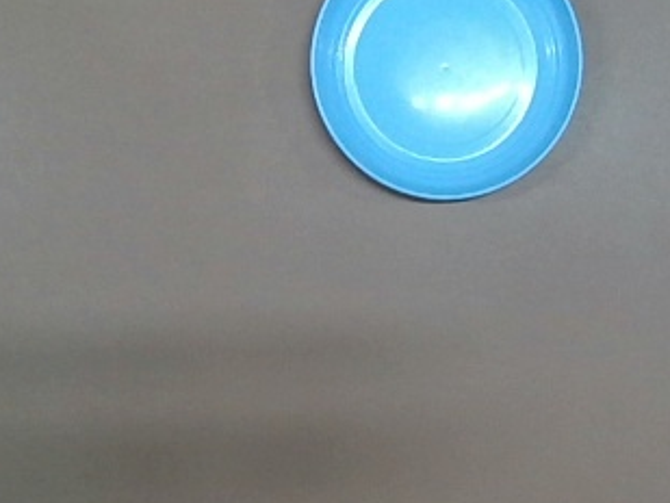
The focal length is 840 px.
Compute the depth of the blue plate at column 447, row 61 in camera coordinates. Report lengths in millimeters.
624 mm
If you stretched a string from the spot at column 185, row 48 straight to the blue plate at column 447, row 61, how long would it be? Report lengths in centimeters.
19.8 cm
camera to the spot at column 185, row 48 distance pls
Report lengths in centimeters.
64.9 cm
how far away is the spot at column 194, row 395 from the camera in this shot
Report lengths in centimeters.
66.1 cm
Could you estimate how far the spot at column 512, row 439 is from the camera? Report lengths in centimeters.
63.6 cm
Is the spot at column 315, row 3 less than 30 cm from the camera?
no
